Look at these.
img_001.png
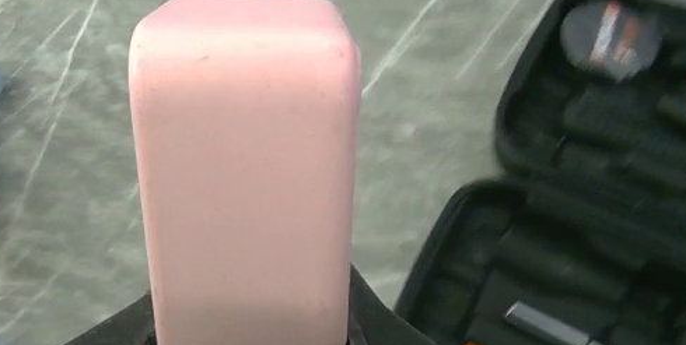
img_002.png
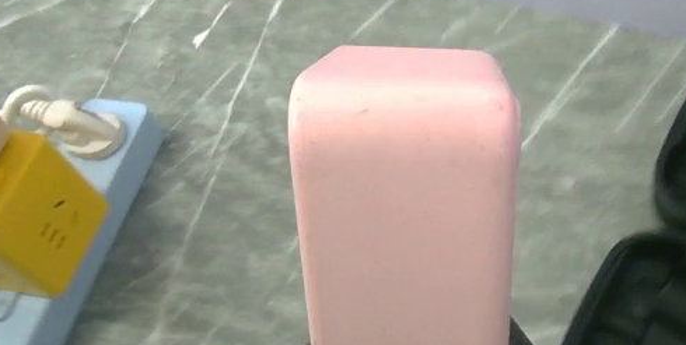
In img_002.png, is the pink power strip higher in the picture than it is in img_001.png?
no
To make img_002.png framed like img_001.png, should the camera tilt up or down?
down
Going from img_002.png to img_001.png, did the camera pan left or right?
right
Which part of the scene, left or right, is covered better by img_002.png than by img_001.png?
left
